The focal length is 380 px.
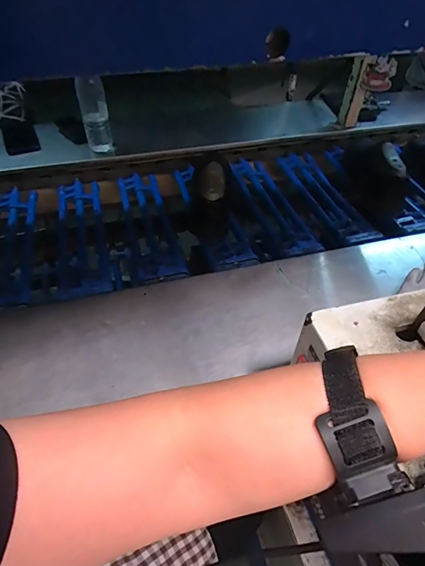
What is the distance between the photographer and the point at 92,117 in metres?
0.91

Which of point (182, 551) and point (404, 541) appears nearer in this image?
point (404, 541)

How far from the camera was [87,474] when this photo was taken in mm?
189

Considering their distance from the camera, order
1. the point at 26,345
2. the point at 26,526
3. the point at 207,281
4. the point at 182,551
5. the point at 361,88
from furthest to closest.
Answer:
the point at 361,88 > the point at 207,281 > the point at 26,345 > the point at 182,551 > the point at 26,526

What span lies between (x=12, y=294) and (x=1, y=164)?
1.228 feet

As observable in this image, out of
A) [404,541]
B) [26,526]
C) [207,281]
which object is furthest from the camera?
[207,281]

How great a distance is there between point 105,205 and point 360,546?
0.95 meters

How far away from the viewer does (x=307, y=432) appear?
0.21 metres

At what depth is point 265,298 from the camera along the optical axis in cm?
62.2

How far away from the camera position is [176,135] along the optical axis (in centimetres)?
116.6

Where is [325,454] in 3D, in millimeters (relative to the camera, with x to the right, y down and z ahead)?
(63, 96, 212)

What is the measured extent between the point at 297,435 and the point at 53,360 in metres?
0.43

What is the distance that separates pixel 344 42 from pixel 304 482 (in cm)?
45.6

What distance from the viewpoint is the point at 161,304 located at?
0.61m

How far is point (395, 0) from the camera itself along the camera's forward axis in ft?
1.36

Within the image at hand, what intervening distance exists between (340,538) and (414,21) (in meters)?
0.52

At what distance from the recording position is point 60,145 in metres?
0.94

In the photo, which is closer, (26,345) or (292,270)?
(26,345)

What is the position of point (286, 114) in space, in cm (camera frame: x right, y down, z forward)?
(25.7, -58.4, 130.9)

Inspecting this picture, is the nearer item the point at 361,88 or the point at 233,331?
the point at 233,331

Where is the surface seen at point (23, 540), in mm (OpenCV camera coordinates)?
(-83, 114, 166)

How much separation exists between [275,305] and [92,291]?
316 mm

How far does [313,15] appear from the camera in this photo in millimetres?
403
